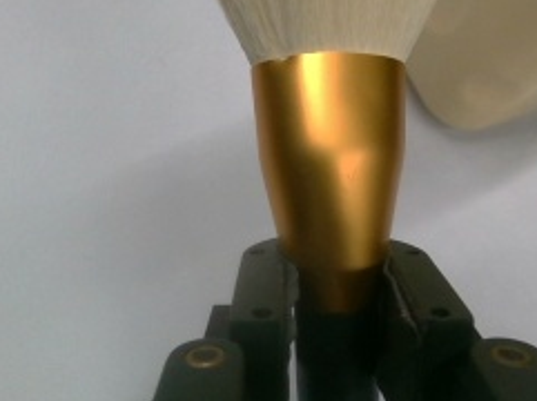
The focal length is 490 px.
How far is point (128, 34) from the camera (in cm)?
18.2
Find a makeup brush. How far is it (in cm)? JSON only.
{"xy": [326, 32], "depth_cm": 6.5}
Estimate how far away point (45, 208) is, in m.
0.164
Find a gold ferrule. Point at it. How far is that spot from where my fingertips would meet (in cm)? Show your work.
Where the fingertips would meet: pixel (327, 281), depth: about 11.4 cm
Gold ferrule: pixel (326, 94), depth: about 6.7 cm
Ahead = object depth - fingertip depth = 6.7 - 11.4 = -4.7 cm
Right of the fingertips: about -0.4 cm
Down from the fingertips: about -2.9 cm
Straight-line distance = sqrt(ahead^2 + right^2 + down^2) = sqrt((-4.7)^2 + (-0.4)^2 + (-2.9)^2) = 5.5 cm
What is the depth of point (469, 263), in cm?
18.7
